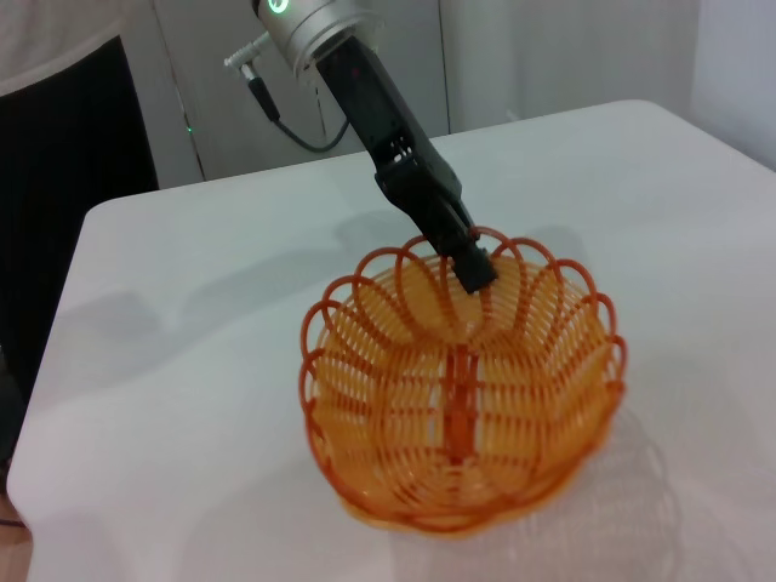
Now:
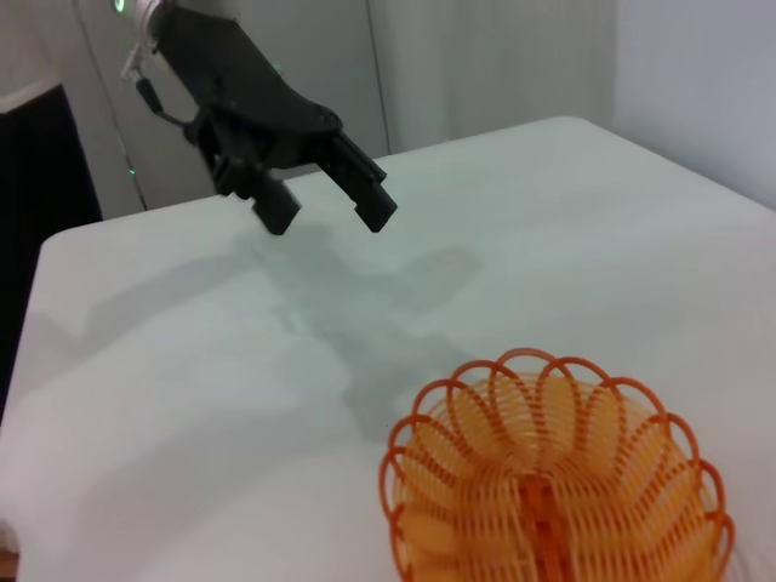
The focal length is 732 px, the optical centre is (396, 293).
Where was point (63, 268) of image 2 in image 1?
[107, 239]
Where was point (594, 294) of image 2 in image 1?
[655, 308]
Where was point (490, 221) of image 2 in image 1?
[547, 217]
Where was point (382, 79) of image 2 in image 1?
[447, 46]
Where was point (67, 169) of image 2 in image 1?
[124, 127]
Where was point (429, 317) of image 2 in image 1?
hidden
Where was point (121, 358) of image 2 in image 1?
[156, 341]
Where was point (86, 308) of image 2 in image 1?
[126, 284]
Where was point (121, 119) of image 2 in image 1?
[182, 77]
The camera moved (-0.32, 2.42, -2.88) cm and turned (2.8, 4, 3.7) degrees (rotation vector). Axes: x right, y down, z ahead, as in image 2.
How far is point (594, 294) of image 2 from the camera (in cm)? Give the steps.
Same point in image 1: (655, 308)
Lens distortion: small
With the camera's turn undone = (655, 308) rotated by (-2.8, -4, -3.7) degrees = (601, 328)
Disparity in y = 328 - 294 = 34 px
Pixels from centre = 328 - 293 = 35 px
Depth = (focal length * move down - pixels from centre * move ahead) / disparity = (732 * 2.42 - 35 * (-2.88)) / 34 = (1771.44 - (-100.8)) / 34 = 1872.24 / 34 = 55.1 cm
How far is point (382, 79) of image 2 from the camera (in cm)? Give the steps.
Same point in image 1: (447, 46)
Lens distortion: small
With the camera's turn undone = (447, 46) rotated by (-2.8, -4, -3.7) degrees = (381, 85)
Disparity in y = 85 - 79 = 6 px, too small to triangulate
Estimated depth: about 192.9 cm
